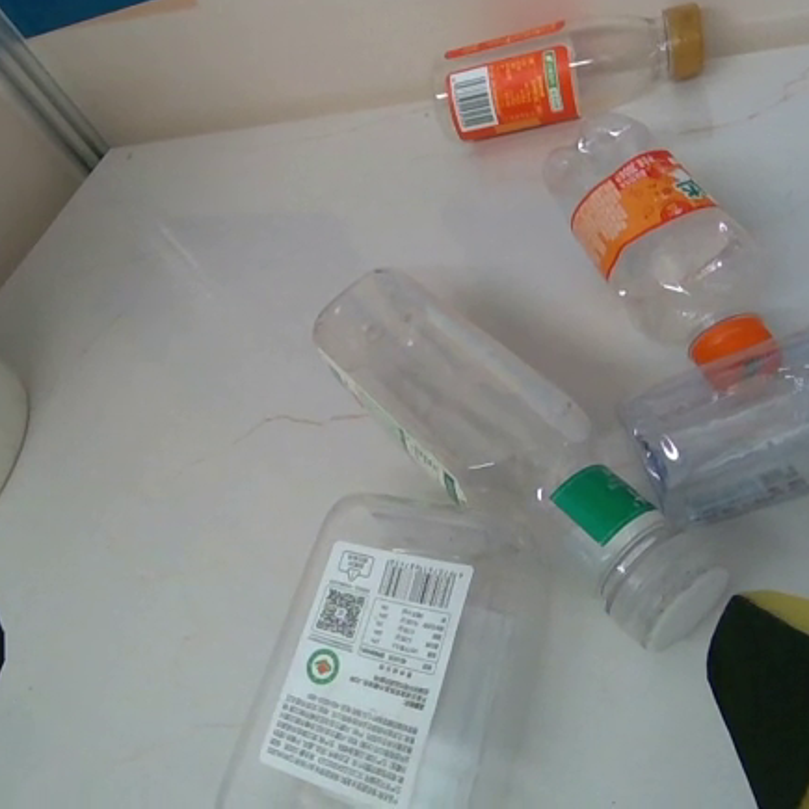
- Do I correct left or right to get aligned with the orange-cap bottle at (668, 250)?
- Right
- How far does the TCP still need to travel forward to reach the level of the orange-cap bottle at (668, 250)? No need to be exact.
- 240 millimeters
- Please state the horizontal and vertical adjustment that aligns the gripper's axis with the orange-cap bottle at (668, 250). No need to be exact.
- Right: 138 millimeters / down: 27 millimeters
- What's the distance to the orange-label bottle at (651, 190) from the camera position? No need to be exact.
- 331 millimeters
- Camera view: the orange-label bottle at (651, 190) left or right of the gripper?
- Right
